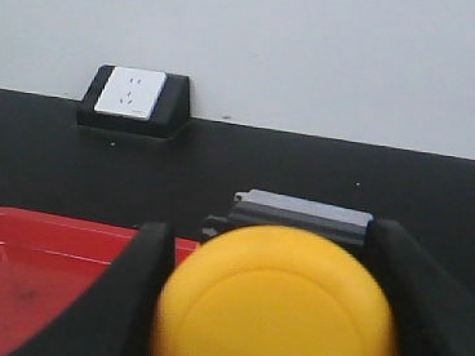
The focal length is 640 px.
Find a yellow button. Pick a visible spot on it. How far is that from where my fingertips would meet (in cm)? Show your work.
Where the fingertips would meet: at (268, 269), depth ≈ 12.0 cm
Yellow button: at (274, 336), depth ≈ 9.5 cm
Ahead = object depth - fingertip depth = 9.5 - 12.0 = -2.5 cm
Right of the fingertips ≈ 0.1 cm
Down from the fingertips ≈ 0.4 cm
Straight-line distance = sqrt(ahead^2 + right^2 + down^2) = sqrt((-2.5)^2 + 0.1^2 + 0.4^2) = 2.5 cm
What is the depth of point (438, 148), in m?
0.909
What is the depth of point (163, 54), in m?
0.972
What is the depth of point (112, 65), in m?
1.003
